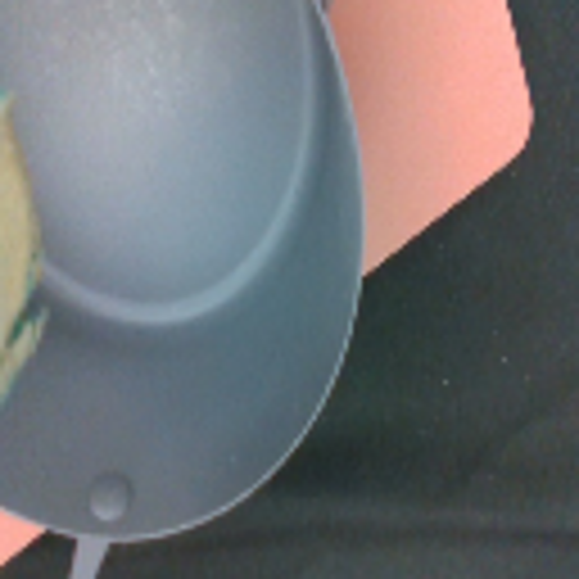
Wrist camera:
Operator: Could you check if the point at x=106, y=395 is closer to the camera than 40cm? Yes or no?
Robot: yes
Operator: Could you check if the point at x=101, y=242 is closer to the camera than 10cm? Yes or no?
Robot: no
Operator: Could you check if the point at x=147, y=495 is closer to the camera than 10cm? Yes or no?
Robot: no
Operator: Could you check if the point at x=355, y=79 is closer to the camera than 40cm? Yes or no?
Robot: yes
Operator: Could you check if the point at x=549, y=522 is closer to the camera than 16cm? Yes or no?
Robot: no
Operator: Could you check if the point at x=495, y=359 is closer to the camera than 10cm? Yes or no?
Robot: no
